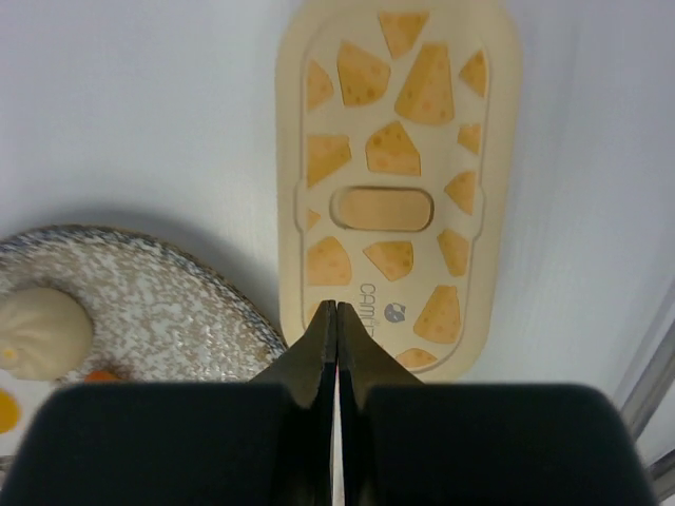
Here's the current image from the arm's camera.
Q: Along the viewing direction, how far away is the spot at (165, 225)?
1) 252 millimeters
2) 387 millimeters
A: 1) 252 millimeters
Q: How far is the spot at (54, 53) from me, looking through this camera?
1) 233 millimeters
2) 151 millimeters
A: 1) 233 millimeters
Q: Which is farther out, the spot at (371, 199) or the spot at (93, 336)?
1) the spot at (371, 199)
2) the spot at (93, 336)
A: 2) the spot at (93, 336)
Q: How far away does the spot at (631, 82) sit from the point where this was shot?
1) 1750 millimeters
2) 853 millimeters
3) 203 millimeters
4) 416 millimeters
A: 3) 203 millimeters
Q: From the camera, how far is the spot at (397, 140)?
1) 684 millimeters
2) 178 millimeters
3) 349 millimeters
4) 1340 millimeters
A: 2) 178 millimeters
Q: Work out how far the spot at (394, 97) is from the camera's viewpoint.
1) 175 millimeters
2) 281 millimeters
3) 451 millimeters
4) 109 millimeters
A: 1) 175 millimeters
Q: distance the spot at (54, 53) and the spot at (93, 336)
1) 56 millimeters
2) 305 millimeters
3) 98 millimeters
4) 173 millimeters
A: 4) 173 millimeters
